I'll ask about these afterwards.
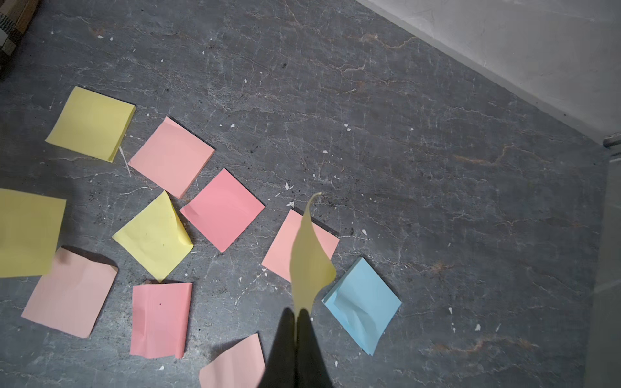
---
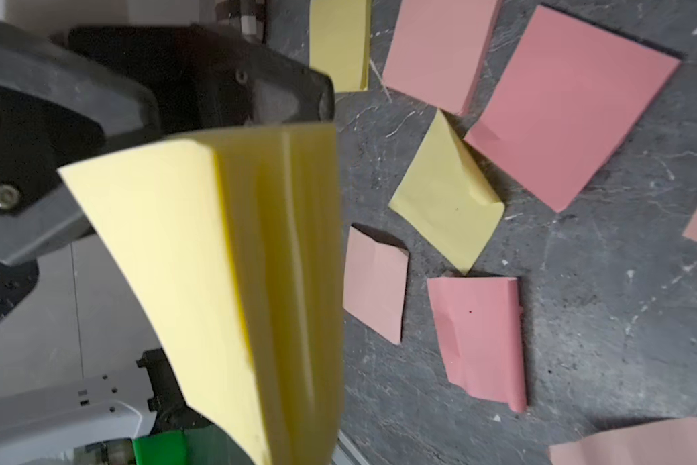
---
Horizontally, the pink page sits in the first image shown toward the left.
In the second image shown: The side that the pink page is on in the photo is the right.
